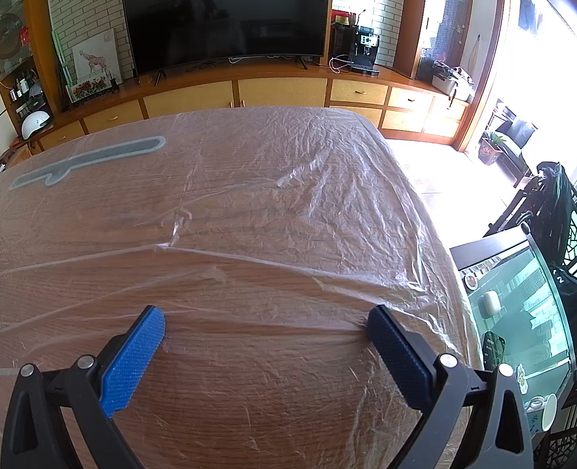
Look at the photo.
[INFO] point (197, 86) range from camera: 117.8 cm
[INFO] depth margin point (259, 81) over point (171, 388): 116.2 cm
[INFO] distant one of point (234, 383), point (132, 378): point (234, 383)
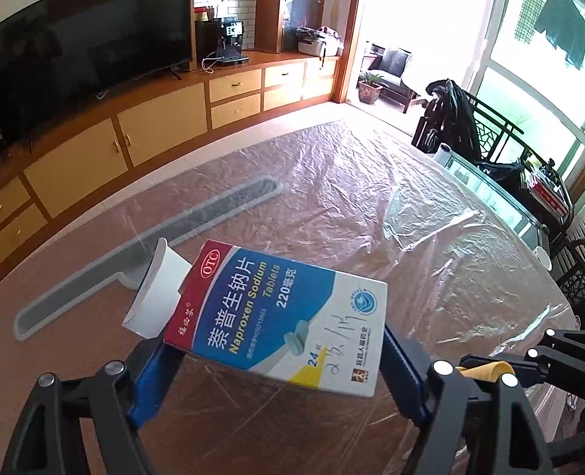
[INFO] point (118, 196) range from camera: 125.3 cm
[INFO] distant one of point (157, 230), point (207, 88): point (207, 88)
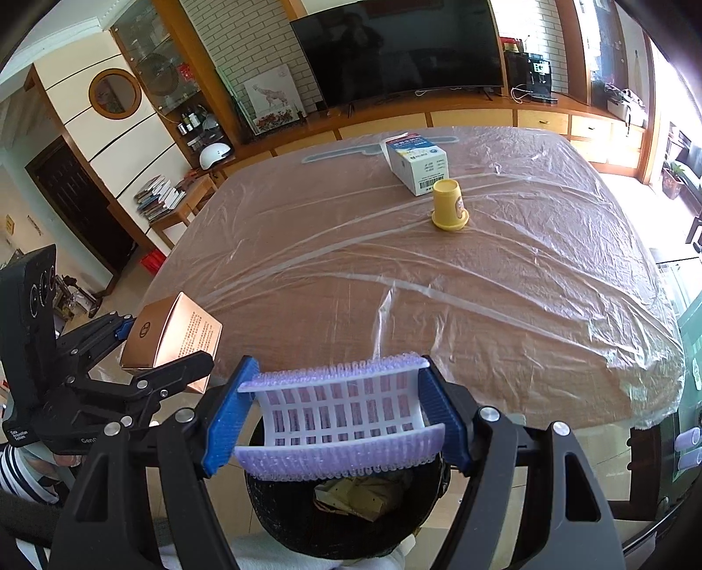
[INFO] point (402, 108) range from camera: 132.7 cm
[INFO] distant one of point (131, 207), point (257, 380): point (131, 207)
